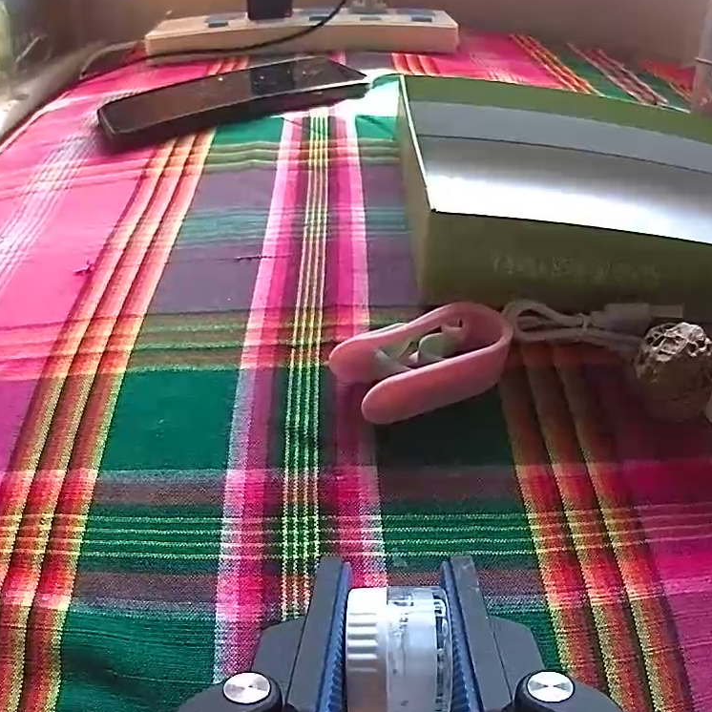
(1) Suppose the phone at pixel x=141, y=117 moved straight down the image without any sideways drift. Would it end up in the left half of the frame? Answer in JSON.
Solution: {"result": "yes"}
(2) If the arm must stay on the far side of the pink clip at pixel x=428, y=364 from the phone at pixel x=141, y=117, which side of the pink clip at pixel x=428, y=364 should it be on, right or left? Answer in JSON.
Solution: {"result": "right"}
